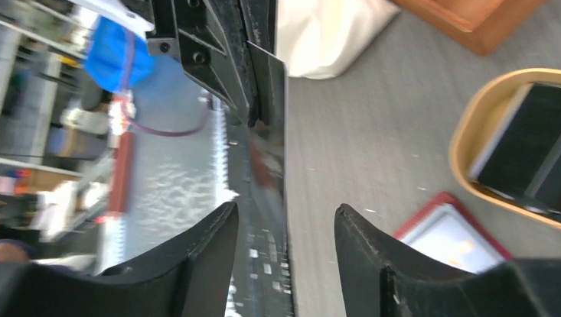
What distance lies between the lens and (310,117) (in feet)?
1.43

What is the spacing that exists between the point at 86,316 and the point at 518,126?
287mm

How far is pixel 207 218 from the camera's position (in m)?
0.12

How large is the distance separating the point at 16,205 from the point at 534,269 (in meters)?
1.20

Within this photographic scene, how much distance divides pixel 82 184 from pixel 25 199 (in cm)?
17.2

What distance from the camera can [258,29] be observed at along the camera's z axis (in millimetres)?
152

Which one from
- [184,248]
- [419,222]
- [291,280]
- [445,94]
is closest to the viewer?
[184,248]

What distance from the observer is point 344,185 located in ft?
1.22

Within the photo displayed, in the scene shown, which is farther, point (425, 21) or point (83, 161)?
point (83, 161)

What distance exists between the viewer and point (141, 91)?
870mm

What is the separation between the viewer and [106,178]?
0.84 meters

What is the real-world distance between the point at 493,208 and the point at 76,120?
368.8cm

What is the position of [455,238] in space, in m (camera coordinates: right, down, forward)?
(0.143, 0.066, 0.262)

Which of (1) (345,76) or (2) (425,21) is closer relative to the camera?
(2) (425,21)

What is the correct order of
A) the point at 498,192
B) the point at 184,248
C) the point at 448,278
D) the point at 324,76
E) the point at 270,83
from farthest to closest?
the point at 324,76
the point at 498,192
the point at 270,83
the point at 184,248
the point at 448,278

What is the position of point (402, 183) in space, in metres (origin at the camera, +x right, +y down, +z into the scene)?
(0.121, 0.025, 0.325)

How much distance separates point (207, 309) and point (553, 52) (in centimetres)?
32.5

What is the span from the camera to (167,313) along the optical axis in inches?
2.62

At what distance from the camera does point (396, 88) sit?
35.7cm

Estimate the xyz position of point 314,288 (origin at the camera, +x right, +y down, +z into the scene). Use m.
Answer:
(0.039, 0.146, 0.364)

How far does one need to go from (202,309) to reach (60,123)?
4097 mm

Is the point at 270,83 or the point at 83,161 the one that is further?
the point at 83,161

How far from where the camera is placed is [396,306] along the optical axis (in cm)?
6.3
